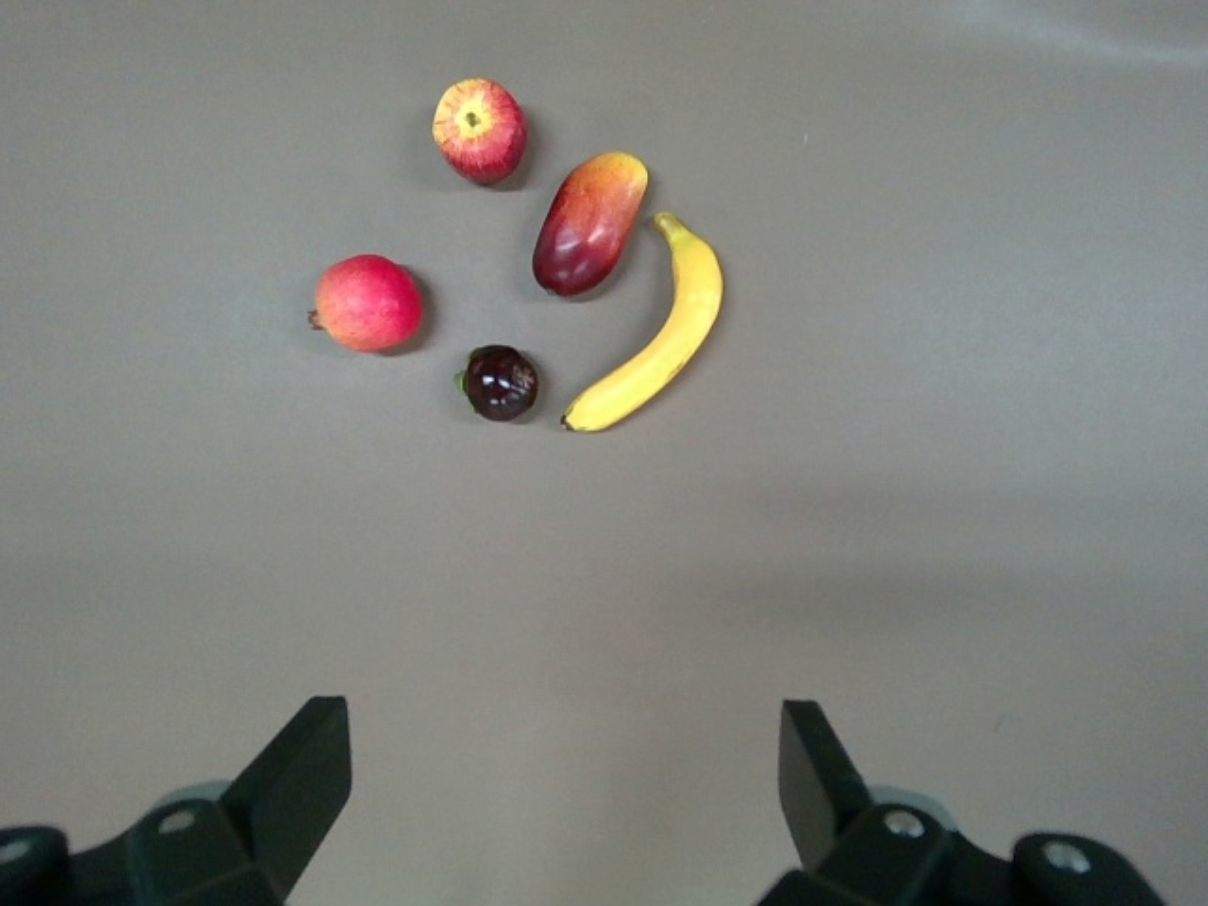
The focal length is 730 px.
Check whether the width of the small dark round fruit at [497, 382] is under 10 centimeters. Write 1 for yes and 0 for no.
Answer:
1
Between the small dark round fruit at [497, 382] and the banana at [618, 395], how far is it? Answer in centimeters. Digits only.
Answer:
9.5
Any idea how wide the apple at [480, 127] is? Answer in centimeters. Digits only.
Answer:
6.8
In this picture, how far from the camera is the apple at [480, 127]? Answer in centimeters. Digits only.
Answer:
54.3
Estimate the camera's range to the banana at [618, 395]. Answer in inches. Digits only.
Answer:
22.9
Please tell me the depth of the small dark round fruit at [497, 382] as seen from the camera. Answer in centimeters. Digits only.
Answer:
57.0
